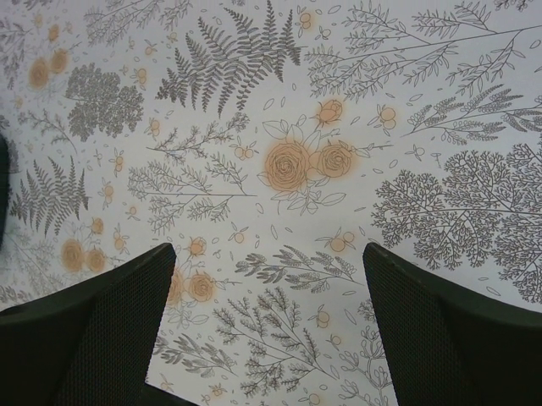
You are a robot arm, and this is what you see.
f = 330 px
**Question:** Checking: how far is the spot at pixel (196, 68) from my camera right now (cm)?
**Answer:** 32.1 centimetres from the camera.

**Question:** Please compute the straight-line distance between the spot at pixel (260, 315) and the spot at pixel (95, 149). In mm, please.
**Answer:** Looks like 265 millimetres.

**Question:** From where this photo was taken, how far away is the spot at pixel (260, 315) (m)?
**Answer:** I'd estimate 0.292 metres.

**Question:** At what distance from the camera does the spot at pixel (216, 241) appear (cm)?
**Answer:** It's roughly 31.1 centimetres from the lens.

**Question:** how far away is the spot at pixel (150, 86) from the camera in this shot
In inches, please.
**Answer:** Its depth is about 13.6 inches.

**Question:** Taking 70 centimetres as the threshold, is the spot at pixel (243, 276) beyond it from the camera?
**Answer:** No.

